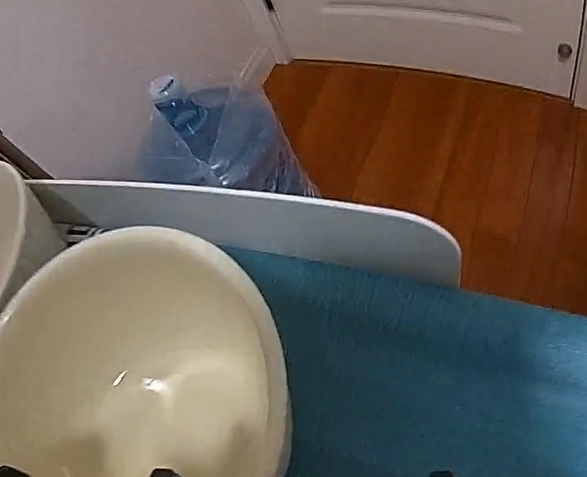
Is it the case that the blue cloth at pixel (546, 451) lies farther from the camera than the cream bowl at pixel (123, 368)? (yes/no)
No
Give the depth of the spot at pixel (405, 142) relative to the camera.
111.7 centimetres
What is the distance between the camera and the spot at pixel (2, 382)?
14.4 centimetres
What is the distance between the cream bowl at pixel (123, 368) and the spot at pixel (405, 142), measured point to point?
103.3 centimetres
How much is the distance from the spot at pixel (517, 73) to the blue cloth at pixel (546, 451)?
117.4 centimetres
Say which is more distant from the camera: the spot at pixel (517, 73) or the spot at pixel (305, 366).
The spot at pixel (517, 73)
